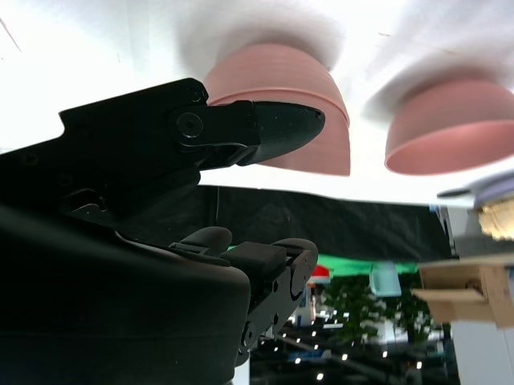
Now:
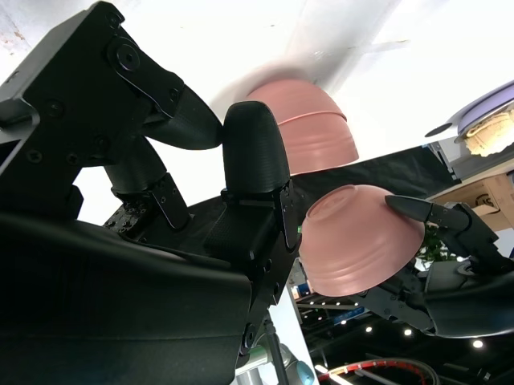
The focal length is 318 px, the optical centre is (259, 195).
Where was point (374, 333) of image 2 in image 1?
[323, 381]
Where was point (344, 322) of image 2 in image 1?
[297, 361]
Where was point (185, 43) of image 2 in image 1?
out of view
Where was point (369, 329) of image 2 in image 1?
[320, 376]
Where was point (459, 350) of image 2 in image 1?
out of view
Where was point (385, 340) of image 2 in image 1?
out of view
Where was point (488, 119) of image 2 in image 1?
[511, 199]
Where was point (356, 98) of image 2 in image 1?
[372, 117]
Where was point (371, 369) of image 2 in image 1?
out of view
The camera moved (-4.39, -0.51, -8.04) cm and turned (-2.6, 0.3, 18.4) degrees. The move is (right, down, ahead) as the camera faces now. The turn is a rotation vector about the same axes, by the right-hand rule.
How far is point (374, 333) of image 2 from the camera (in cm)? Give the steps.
Same point in image 1: (323, 381)
Lens distortion: small
With the camera's turn undone = (323, 381) rotated by (2.6, -0.3, -18.4) degrees = (372, 334)
Shift in x = 372 - 374 = -2 px, too small to triangulate
Depth by eye ≈ 520.8 cm
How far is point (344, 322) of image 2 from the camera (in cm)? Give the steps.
Same point in image 1: (297, 361)
Lens distortion: small
With the camera's turn undone = (297, 361) rotated by (2.6, -0.3, -18.4) degrees = (342, 324)
Shift in x = 342 - 344 = -2 px, too small to triangulate
Depth by eye ≈ 558.7 cm
